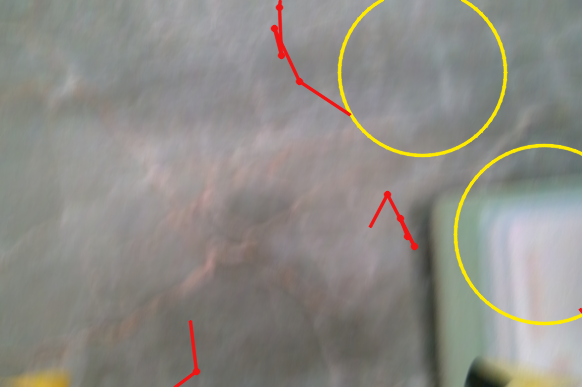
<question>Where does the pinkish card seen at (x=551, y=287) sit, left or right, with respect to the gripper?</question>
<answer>right</answer>
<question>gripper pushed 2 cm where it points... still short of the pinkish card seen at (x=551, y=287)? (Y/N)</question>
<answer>Y</answer>
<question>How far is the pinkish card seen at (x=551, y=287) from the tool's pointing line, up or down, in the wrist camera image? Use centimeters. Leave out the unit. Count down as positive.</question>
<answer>-0.3</answer>
